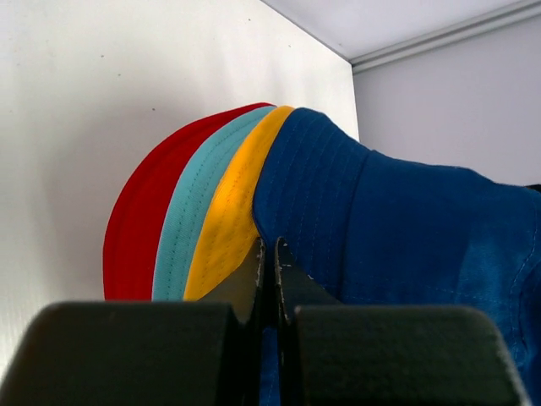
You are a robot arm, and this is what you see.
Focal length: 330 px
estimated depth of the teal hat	138 mm
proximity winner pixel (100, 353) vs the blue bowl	not found
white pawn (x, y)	no white pawn visible
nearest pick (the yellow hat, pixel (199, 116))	the yellow hat
